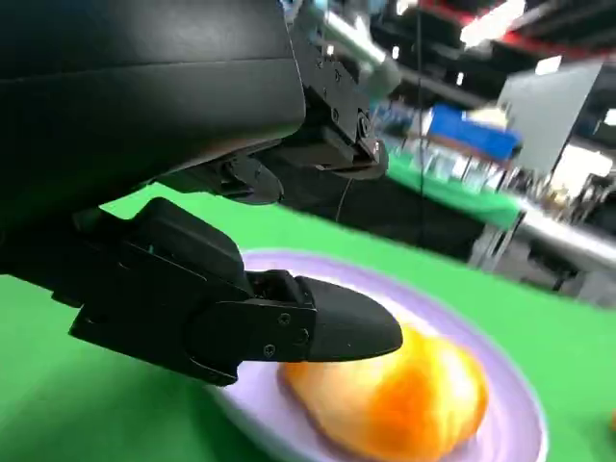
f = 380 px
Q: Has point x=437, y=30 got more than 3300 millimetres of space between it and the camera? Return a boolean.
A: True
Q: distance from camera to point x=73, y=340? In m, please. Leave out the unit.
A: 0.165
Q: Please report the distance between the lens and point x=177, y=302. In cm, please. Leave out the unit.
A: 8.8
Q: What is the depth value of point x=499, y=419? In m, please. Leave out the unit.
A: 0.206
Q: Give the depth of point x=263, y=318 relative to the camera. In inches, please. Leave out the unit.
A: 3.8
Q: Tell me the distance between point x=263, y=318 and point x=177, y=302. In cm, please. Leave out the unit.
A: 2.2
